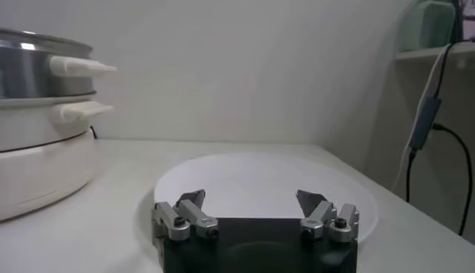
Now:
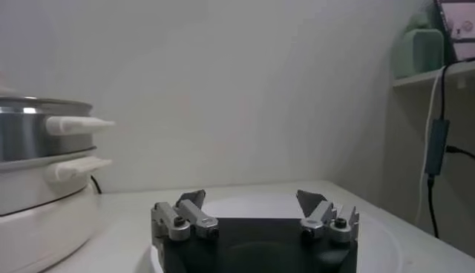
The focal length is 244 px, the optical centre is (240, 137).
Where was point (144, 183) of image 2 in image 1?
[139, 133]
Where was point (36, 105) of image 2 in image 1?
[38, 42]
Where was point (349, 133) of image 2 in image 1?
[345, 103]
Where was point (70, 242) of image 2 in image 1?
[73, 181]
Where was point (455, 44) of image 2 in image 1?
[464, 21]
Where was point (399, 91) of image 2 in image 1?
[400, 65]
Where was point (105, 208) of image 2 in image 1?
[101, 154]
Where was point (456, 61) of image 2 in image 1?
[462, 39]
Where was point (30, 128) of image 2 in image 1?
[31, 66]
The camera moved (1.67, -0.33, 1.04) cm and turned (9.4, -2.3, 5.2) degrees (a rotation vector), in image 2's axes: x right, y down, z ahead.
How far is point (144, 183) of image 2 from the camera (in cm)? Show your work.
Same point in image 1: (139, 133)
Lens distortion: small
With the camera's turn undone = (139, 133) rotated by (-9.4, 2.3, -5.2) degrees = (151, 182)
Parallax in x = 151 − 144 = 7 px, too small to triangulate
Estimated depth ≈ 67.3 cm
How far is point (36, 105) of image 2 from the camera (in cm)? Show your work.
Same point in image 1: (38, 42)
Lens distortion: small
With the camera's turn undone = (38, 42) rotated by (-9.4, 2.3, -5.2) degrees = (56, 104)
Parallax in x = 56 − 36 = 20 px
Pixels from centre = 56 − 240 = -184 px
Depth = (focal length × move right − pixels from centre × move ahead) ÷ parallax = (244 × 1.67 − (-184) × 1.04) ÷ 20 = (407.48 − (-191.36)) ÷ 20 = 598.84 ÷ 20 = 29.9 cm
